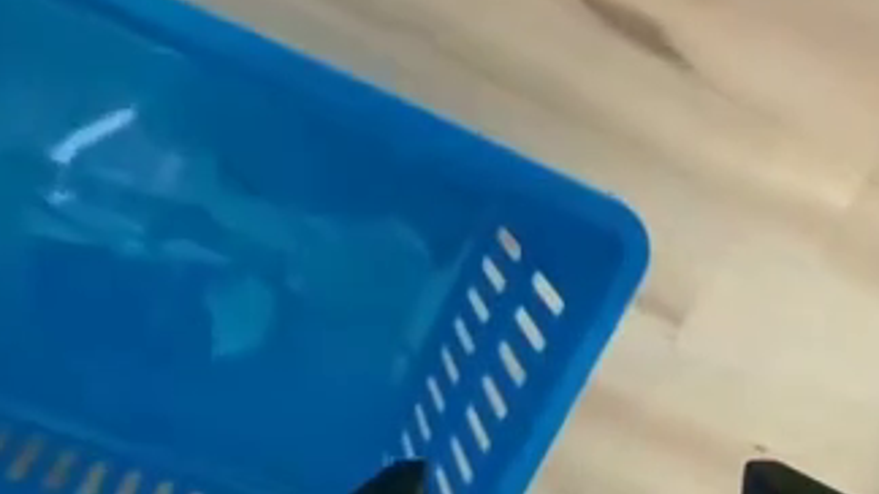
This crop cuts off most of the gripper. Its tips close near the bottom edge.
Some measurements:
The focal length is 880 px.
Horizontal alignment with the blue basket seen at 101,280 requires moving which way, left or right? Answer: left
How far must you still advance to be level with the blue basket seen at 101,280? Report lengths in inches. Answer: 3.4 in
